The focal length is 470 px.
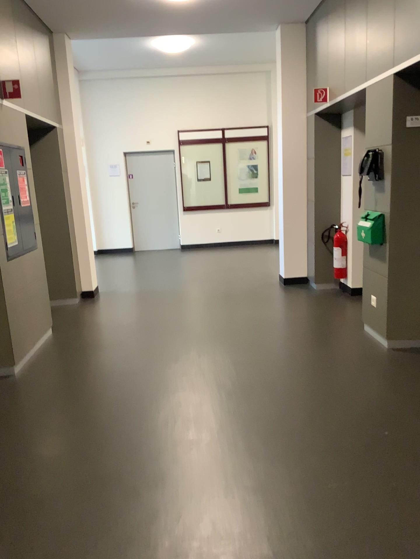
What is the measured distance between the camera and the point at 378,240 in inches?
144

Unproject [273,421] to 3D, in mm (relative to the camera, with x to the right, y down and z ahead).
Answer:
(369, 848, 2742)

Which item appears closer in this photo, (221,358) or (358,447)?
(358,447)

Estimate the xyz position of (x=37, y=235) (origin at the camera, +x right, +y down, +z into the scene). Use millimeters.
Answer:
(-1561, -378, 4184)

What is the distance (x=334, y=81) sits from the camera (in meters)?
4.41

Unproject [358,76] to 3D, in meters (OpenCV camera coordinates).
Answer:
(1.21, -1.65, 3.81)

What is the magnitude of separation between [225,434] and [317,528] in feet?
2.66

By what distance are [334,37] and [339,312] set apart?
8.81ft

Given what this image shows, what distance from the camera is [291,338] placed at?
163 inches

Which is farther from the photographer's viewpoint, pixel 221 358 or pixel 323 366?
pixel 221 358

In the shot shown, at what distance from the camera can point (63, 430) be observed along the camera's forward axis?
276cm

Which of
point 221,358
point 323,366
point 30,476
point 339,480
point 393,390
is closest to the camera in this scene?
point 339,480

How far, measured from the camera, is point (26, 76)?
4285mm

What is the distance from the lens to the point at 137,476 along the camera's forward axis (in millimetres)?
2301

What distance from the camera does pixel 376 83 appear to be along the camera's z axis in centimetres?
352

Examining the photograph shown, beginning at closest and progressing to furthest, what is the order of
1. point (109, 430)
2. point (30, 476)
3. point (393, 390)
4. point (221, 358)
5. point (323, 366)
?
1. point (30, 476)
2. point (109, 430)
3. point (393, 390)
4. point (323, 366)
5. point (221, 358)

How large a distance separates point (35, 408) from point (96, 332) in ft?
5.03

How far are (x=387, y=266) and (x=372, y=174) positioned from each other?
74 centimetres

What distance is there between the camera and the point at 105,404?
305cm

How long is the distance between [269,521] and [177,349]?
2.13m

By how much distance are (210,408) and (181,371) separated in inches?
24.9

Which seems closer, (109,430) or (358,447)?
(358,447)

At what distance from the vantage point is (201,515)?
2.02 metres
